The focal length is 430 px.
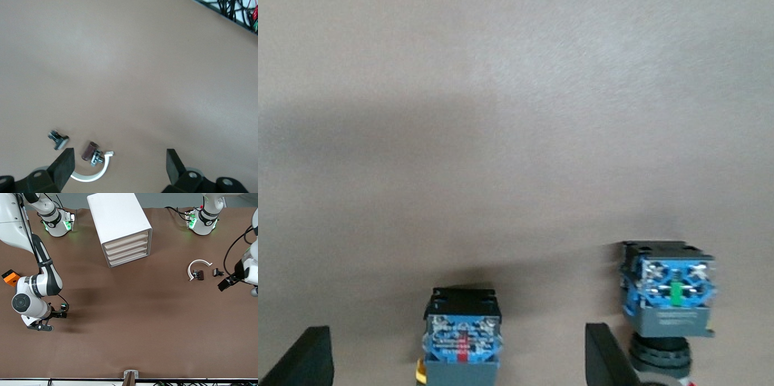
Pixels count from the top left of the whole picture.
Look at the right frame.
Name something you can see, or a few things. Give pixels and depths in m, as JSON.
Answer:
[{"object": "green-capped button", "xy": [460, 334], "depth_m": 0.196}]

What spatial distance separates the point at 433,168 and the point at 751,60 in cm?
16.2

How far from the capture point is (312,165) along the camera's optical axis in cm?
20.0

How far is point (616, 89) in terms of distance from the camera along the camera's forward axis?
20.8 centimetres

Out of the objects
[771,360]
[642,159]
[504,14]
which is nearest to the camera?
[504,14]

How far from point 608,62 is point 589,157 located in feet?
0.152

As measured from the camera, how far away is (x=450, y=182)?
20.9 centimetres

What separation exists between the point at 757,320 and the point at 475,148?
18.0 cm

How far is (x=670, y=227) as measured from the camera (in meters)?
0.226

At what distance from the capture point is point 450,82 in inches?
7.84

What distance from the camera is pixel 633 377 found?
0.390ft

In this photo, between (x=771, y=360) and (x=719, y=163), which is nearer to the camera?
(x=719, y=163)

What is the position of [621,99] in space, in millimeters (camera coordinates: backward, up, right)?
(-210, 45, 51)

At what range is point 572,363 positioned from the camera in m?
0.238

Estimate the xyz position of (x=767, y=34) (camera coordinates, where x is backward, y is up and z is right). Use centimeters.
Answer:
(-21.1, 7.6, 12.1)

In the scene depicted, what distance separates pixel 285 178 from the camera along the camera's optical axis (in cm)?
20.0

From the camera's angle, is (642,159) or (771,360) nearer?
(642,159)

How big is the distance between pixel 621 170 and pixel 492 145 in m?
0.065
